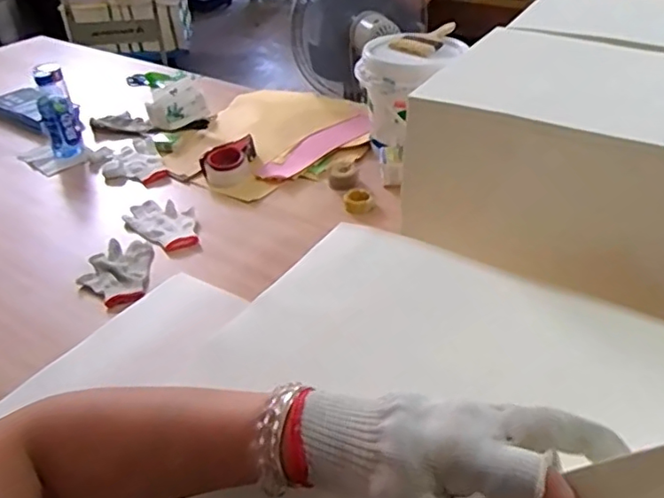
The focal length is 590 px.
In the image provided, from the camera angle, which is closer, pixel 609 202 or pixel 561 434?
pixel 561 434

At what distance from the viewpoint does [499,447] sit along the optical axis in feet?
0.965

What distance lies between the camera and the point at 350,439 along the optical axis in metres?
0.318

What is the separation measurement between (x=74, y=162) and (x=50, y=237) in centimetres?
27.1

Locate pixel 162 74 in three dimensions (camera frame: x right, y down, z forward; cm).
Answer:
(-52.5, -54.2, 185.2)

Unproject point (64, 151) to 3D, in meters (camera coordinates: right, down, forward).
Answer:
(-0.649, -0.238, 1.458)

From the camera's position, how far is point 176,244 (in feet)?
3.837

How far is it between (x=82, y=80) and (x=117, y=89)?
4.66 inches

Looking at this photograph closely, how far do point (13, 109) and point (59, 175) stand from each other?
0.353 meters

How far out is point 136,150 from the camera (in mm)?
1453

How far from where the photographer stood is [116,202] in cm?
129.8

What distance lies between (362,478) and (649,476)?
0.458 ft

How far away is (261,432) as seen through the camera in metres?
0.329

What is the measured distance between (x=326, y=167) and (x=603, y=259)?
2.884 ft

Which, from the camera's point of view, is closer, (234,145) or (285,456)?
(285,456)

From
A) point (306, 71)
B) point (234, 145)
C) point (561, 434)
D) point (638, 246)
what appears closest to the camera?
point (561, 434)

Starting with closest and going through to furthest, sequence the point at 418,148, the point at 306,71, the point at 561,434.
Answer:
the point at 561,434
the point at 418,148
the point at 306,71

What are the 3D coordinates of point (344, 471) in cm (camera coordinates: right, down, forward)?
(0.7, 11.9, 31.3)

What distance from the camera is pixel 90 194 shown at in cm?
133.8

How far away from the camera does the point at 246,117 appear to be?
1.532 metres

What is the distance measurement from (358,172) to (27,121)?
3.109ft

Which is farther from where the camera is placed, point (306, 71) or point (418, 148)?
point (306, 71)

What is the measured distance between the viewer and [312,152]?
1419mm
